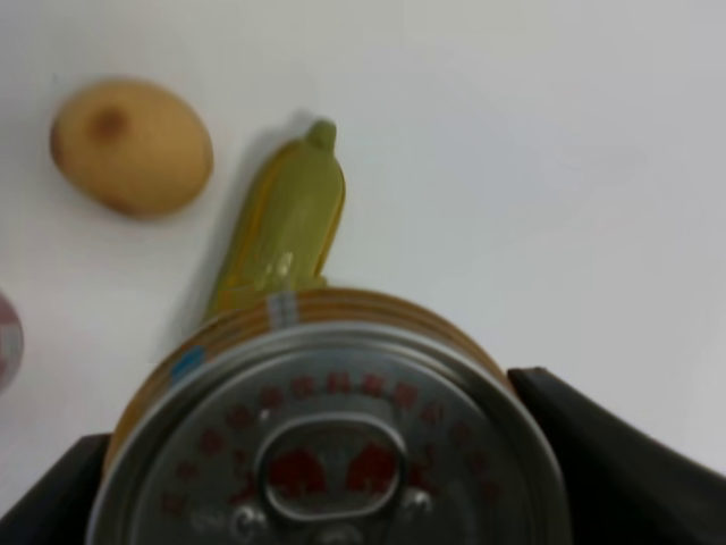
Depth estimate for the spot at pixel [629, 358], please. Answer in centimeters. Roughly is fine. Answer: The spot at pixel [629, 358] lies at roughly 36 cm from the camera.
Do you have the potato in sight? Answer yes or no. Answer: yes
